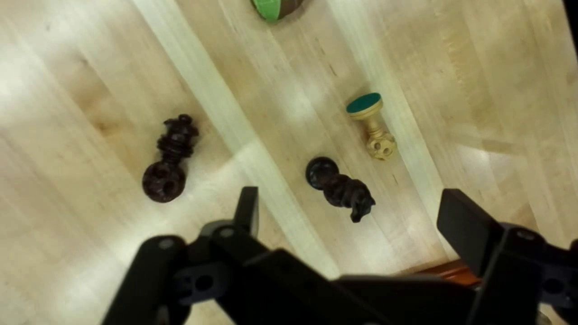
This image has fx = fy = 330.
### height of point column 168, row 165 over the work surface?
1.0 in.

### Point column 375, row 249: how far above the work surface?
0.0 in.

